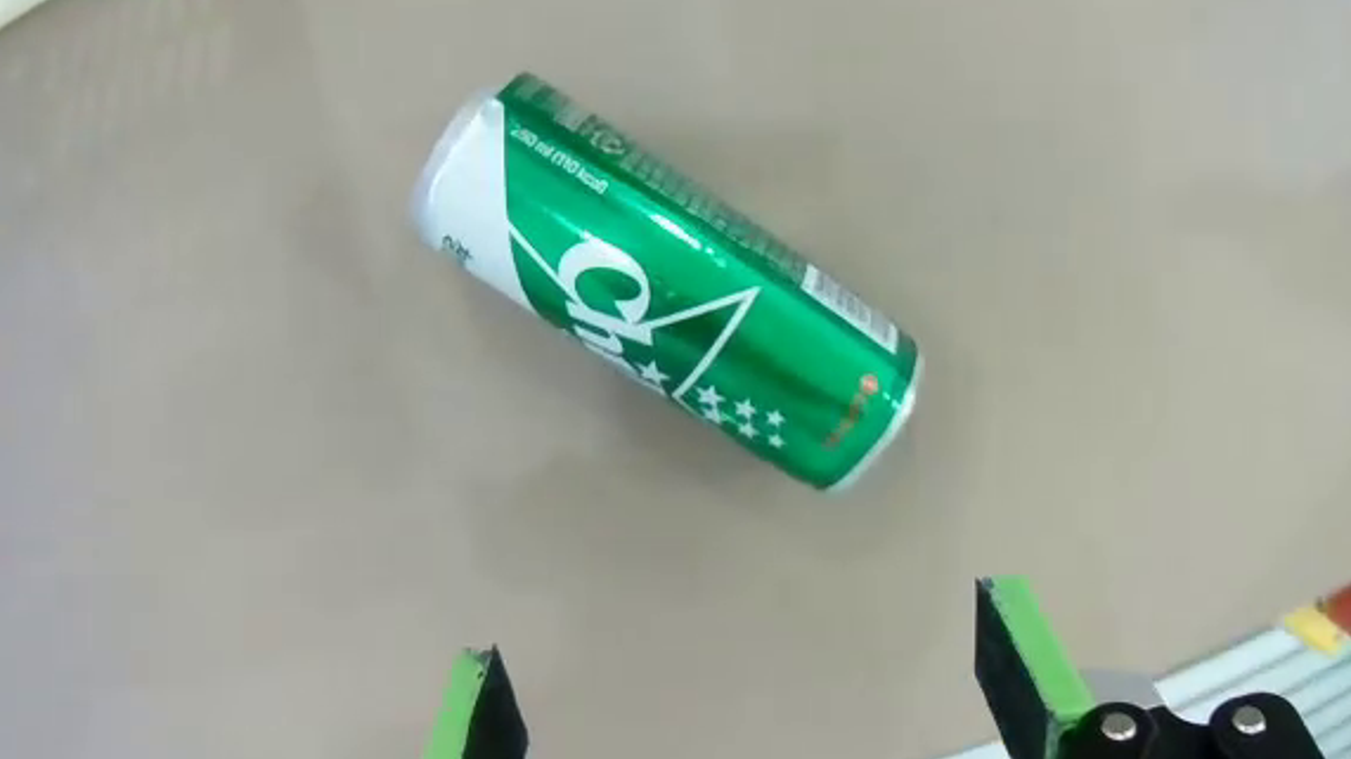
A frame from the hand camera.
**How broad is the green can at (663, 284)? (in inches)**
2.0 inches

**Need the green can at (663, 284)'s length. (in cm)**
I'd guess 13.8 centimeters.

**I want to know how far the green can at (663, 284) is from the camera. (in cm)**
Its depth is about 20.4 centimeters.

